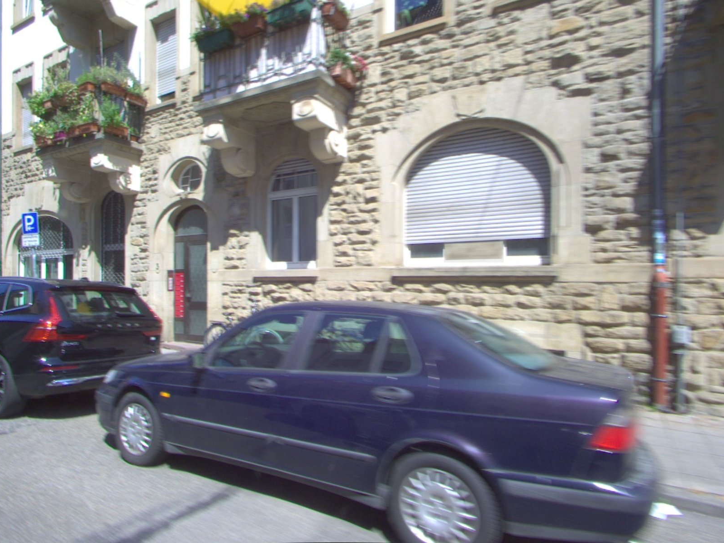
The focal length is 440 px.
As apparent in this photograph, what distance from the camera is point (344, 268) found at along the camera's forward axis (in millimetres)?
7595

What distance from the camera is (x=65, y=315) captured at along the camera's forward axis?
191 inches

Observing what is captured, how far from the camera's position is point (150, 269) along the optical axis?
10.0 m

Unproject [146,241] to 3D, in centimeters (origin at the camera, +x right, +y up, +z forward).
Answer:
(-502, 66, 1010)

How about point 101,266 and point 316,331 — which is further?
point 101,266

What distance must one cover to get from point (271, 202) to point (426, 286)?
3.70m

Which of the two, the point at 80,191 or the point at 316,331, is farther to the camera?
the point at 80,191

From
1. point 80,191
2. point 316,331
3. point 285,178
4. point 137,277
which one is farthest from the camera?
point 80,191

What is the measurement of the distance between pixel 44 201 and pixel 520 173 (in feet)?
41.9

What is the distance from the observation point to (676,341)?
5424 mm

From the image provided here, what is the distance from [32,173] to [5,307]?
9.72 metres

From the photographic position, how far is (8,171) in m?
13.3

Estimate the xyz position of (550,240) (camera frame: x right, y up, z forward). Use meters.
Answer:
(2.65, 0.42, 6.47)

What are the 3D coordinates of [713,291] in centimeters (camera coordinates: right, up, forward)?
(402, -22, 535)

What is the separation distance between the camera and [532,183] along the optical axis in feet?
21.3

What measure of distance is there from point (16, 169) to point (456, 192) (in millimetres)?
13563

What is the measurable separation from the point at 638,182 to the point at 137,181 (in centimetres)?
980

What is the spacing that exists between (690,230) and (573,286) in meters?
1.37

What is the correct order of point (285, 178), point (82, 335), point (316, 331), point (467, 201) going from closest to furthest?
point (316, 331) → point (82, 335) → point (467, 201) → point (285, 178)

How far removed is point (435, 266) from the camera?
23.5 ft

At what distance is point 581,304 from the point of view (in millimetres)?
5922

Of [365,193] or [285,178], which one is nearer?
[365,193]

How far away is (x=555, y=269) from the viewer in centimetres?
603
